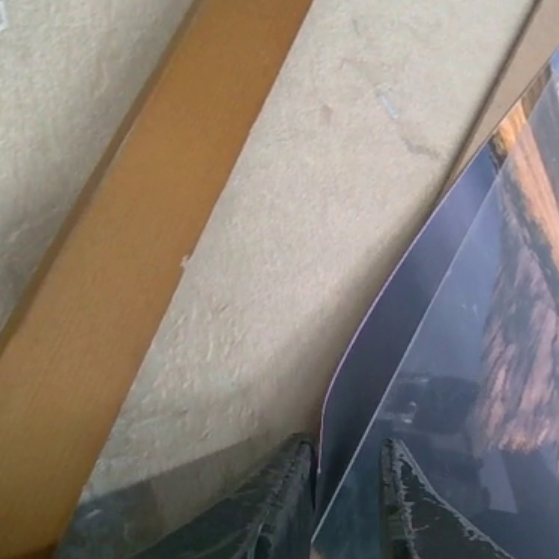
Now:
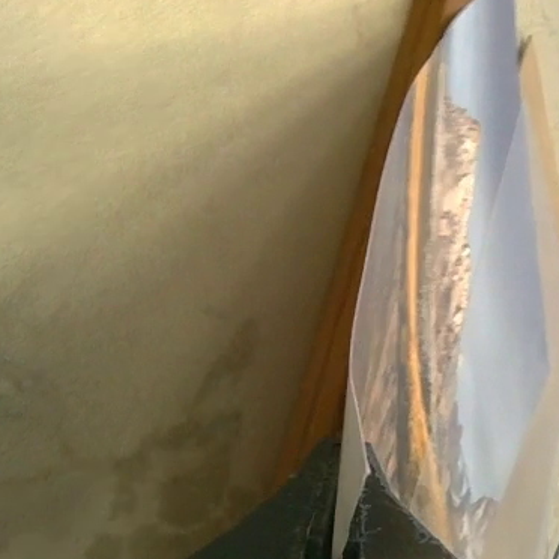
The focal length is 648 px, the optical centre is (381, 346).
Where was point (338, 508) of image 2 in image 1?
on the gripper
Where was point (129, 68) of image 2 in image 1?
out of view
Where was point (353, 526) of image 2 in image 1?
on the gripper
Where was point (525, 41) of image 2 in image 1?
out of view
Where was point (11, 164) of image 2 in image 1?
out of view
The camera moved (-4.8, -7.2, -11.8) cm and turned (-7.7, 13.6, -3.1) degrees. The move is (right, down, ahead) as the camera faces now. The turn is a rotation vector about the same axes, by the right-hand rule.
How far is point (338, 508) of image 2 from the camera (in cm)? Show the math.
Same point in image 1: it moves with the camera, so can't triangulate
Depth by eye ≈ 11.6 cm
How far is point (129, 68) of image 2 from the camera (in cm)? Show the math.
Same point in image 1: out of view, so can't triangulate
Depth by eye ≈ 15.1 cm
